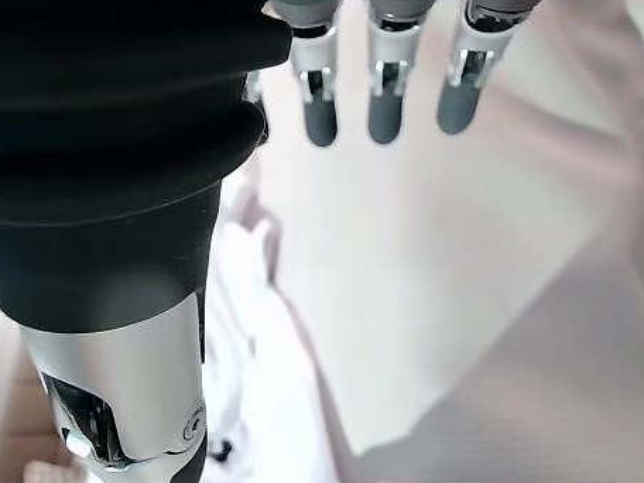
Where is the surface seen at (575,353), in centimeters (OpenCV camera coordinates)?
(13.3, 5.9, 23.5)

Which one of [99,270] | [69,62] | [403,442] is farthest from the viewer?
[403,442]

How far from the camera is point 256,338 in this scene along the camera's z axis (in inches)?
12.17

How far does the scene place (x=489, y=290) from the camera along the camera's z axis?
0.245 m

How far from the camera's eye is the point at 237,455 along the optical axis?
279mm

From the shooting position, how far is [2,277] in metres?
0.071

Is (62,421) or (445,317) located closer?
(62,421)

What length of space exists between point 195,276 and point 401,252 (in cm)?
19.4

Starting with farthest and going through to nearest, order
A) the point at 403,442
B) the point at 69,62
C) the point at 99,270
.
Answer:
the point at 403,442 → the point at 99,270 → the point at 69,62

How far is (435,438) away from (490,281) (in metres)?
0.088

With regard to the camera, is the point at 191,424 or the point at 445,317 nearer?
the point at 191,424

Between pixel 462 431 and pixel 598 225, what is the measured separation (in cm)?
14.7

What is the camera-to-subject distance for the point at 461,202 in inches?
10.43

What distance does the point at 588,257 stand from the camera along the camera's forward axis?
0.843 ft

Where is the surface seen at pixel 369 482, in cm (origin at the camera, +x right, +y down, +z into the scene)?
(2.4, 12.2, 22.6)

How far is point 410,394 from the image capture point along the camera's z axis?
0.770ft

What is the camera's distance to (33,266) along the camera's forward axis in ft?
0.226

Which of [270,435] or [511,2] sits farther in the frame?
[270,435]

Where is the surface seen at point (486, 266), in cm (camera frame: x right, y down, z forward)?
(9.2, 1.4, 25.0)

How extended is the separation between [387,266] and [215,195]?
7.70 inches

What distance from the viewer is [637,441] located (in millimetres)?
227

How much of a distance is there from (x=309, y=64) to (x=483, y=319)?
166 mm

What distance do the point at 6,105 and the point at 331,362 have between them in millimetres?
233
